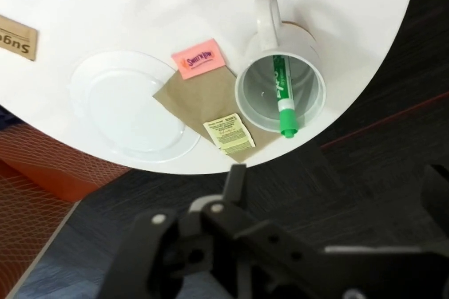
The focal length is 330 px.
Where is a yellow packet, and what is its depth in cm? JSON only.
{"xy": [229, 134], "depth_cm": 48.1}
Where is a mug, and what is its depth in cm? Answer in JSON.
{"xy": [299, 39], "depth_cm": 32.4}
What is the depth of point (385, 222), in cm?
165.8
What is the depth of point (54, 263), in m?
2.021
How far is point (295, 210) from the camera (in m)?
1.634
